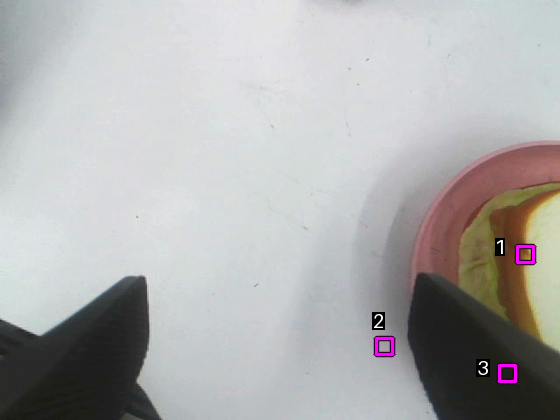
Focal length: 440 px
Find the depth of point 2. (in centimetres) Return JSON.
{"value_cm": 30.7}

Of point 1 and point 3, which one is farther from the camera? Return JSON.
{"value": "point 1"}

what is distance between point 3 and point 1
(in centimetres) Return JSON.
{"value_cm": 22.6}

